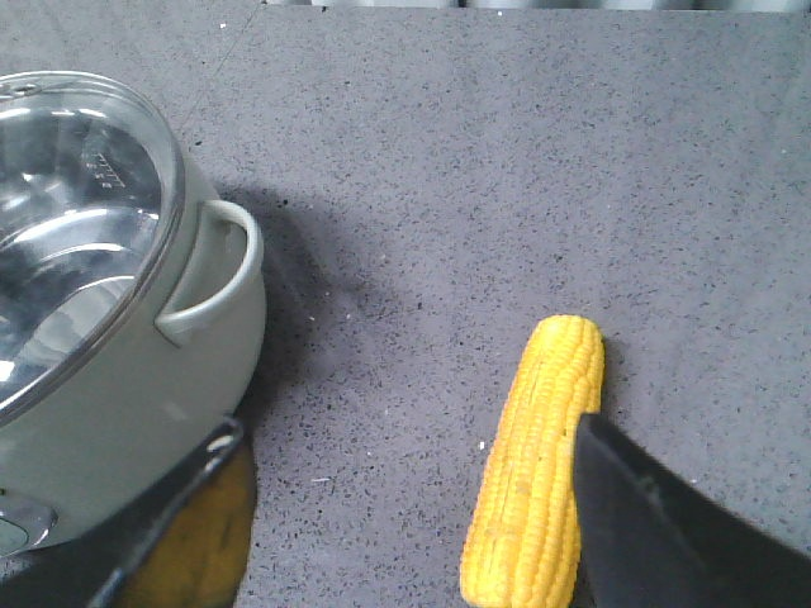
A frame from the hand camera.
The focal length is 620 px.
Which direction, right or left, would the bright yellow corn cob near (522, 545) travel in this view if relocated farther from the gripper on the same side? Right
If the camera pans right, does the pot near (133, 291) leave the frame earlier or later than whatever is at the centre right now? Earlier
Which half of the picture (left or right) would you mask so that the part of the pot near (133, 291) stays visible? Right
